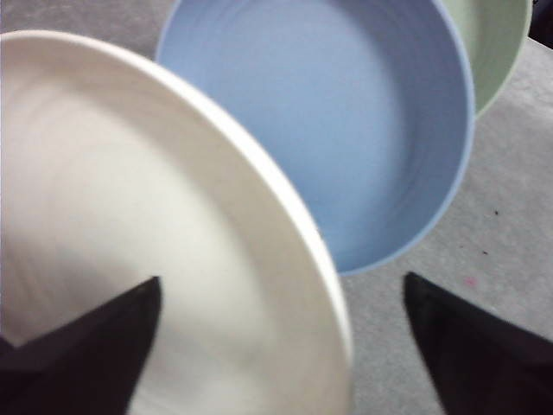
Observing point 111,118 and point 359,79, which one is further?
point 359,79

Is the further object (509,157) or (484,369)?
(509,157)

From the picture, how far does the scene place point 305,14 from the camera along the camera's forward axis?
230mm

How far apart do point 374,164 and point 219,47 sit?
0.418 feet

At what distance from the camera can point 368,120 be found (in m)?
0.226

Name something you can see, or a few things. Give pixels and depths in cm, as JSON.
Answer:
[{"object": "yellow plate", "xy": [130, 216], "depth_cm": 16.0}]

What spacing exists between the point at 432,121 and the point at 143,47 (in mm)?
326

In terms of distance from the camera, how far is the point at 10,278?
192 millimetres

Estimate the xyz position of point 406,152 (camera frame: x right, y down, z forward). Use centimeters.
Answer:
(6.8, -3.0, 21.5)

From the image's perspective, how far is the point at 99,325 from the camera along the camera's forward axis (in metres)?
0.095

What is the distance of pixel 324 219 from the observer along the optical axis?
25.8 centimetres

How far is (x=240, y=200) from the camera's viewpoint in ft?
0.414

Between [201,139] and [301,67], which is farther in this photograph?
[301,67]

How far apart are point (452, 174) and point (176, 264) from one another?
0.138 m

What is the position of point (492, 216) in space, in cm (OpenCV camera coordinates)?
(19.8, 0.8, 37.3)

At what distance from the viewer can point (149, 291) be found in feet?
0.388

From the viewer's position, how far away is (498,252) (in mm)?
350

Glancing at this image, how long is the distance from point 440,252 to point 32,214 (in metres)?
0.297
